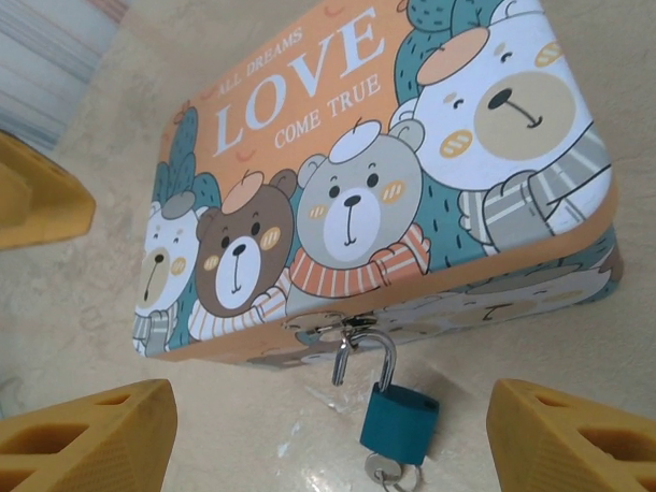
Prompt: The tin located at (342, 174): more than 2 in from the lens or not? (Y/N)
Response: Y.

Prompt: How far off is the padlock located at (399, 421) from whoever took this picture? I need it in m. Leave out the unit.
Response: 0.148

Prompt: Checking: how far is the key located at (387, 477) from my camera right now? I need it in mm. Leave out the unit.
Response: 166

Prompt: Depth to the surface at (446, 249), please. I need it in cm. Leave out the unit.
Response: 10.2

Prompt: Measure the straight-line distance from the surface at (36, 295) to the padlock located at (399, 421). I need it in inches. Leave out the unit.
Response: 17.9

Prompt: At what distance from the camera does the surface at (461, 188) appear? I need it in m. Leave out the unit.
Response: 0.105

